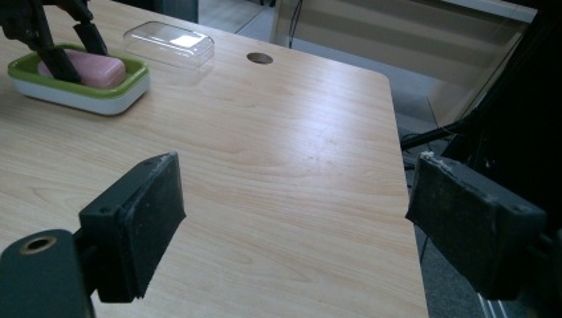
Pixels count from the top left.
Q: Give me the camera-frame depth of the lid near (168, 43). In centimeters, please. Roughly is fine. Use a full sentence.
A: Along the camera's viewing axis, the lid near (168, 43) is 45 cm out.
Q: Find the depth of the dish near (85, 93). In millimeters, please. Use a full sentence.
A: From where the picture was taken, the dish near (85, 93) is about 311 mm away.
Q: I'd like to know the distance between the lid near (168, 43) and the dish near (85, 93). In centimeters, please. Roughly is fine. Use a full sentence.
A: distance from the lid near (168, 43) to the dish near (85, 93) is roughly 18 cm
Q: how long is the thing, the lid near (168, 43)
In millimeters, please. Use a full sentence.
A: The span of the lid near (168, 43) along its longest direction is 136 mm.
